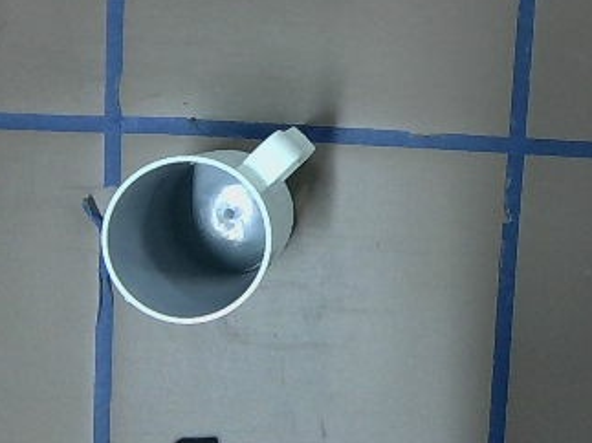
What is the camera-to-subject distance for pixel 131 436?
1.811ft

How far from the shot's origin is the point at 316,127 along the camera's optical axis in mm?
506

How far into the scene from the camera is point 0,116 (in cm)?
53.3

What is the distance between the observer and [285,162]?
43.9cm

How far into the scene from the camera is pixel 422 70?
1.615ft

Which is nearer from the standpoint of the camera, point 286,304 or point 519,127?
point 519,127

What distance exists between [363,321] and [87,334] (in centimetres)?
16.9

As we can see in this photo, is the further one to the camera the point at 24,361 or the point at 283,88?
the point at 24,361

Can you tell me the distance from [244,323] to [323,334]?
0.048m

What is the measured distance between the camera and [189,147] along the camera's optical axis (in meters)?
0.520

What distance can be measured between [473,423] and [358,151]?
181mm

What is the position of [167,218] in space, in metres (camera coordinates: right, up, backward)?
(-0.073, 0.002, -0.508)

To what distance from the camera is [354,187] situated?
0.509 metres

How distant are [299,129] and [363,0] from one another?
3.34 inches

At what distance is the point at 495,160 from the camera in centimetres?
49.4

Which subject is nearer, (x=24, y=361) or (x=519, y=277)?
(x=519, y=277)

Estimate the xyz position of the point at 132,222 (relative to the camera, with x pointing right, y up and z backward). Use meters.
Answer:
(-0.084, 0.000, -0.461)

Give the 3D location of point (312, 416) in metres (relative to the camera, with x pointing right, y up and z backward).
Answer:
(0.011, -0.119, -0.534)

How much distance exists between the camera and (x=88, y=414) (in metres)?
0.553

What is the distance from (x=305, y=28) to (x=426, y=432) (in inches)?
10.08

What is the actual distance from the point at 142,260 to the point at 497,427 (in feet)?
0.769
